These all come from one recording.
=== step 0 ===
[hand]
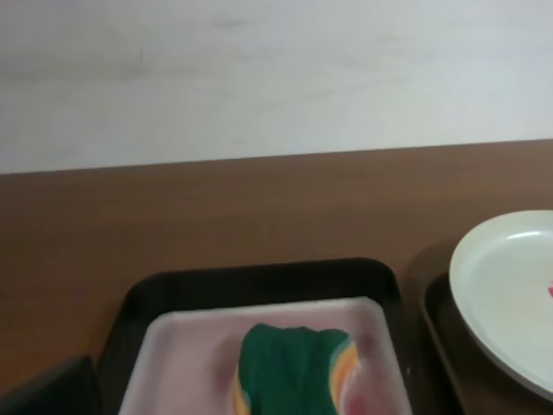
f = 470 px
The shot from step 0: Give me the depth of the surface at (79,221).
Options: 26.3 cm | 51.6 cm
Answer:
51.6 cm
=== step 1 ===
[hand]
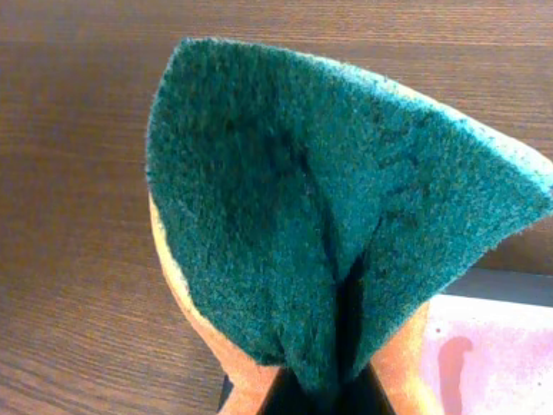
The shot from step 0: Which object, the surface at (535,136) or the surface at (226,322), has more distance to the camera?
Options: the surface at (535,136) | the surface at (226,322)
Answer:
the surface at (535,136)
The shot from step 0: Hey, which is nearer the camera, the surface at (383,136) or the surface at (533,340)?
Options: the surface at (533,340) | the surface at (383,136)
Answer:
the surface at (533,340)
